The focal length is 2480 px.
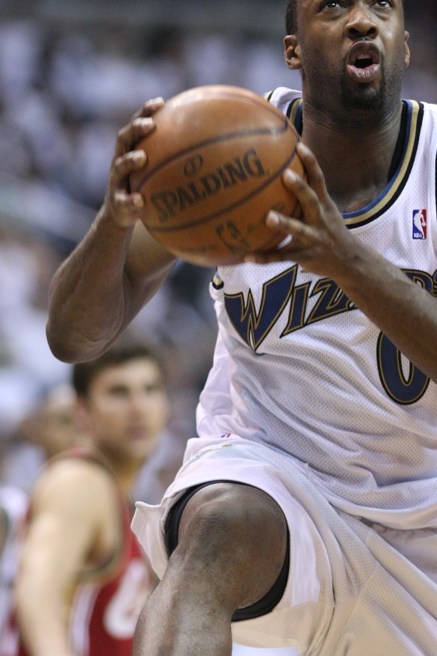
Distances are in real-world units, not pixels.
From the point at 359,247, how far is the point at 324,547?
1.14 m

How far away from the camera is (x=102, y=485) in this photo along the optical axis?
8.90m

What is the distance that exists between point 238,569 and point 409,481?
3.63 ft

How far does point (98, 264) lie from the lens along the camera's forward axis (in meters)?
5.93

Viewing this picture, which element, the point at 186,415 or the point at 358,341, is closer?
the point at 358,341

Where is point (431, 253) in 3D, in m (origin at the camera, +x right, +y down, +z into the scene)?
(0.53, -0.19, 6.19)

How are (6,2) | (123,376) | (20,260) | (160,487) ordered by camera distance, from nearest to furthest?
(123,376) < (160,487) < (20,260) < (6,2)

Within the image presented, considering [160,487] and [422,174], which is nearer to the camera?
[422,174]

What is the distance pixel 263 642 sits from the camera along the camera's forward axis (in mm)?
6435

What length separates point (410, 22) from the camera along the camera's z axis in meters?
32.9

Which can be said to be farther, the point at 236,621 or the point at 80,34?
the point at 80,34

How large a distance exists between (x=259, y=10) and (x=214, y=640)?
25641 mm

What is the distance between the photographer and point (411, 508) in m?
6.21

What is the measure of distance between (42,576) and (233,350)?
204cm

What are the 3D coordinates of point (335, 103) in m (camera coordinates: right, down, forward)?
(0.30, -0.58, 6.38)

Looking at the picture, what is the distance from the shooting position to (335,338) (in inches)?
247

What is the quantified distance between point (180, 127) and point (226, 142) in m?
0.15

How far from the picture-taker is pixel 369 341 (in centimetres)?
626

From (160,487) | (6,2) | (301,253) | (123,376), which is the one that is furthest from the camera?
(6,2)

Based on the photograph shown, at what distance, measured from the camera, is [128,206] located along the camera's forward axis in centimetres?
542

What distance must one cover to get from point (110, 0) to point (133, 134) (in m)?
23.9

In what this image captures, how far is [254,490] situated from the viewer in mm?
5659

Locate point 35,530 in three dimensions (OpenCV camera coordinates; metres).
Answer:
(-0.65, 0.71, 8.76)
